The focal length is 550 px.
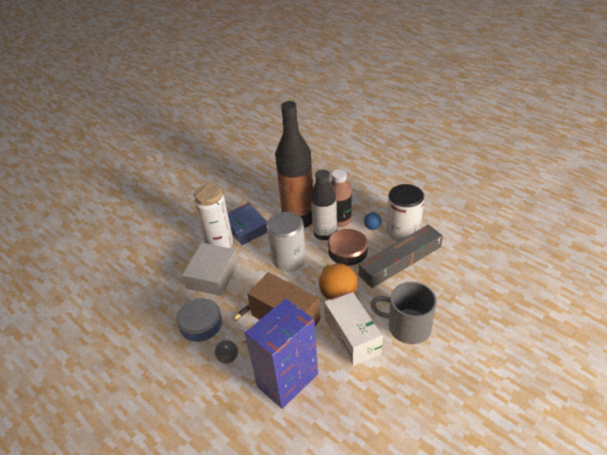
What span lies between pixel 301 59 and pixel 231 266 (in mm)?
947

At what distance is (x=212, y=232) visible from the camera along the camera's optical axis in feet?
3.857

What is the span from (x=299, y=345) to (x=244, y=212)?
1.540 feet

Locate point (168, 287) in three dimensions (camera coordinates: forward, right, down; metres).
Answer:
(1.159, -0.285, 0.127)

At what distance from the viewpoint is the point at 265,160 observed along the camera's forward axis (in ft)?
4.779

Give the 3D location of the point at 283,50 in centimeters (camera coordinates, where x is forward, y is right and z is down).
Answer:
(190.0, -6.7, -60.6)

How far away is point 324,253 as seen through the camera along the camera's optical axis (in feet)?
3.950

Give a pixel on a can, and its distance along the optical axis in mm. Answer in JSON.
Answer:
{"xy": [199, 320], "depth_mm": 1050}

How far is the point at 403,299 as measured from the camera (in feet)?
3.459

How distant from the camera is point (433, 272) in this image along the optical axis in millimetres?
1146

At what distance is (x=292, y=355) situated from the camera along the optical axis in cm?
87.8

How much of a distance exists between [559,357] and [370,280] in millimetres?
365

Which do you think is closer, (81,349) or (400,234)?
(81,349)

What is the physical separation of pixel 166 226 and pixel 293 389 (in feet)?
1.788

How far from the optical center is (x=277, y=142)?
1.512 m

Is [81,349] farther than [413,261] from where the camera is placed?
No

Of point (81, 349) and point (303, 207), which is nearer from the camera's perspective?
point (81, 349)

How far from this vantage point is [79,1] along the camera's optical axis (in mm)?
2339

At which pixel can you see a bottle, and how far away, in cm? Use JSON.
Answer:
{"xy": [342, 197], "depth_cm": 119.9}
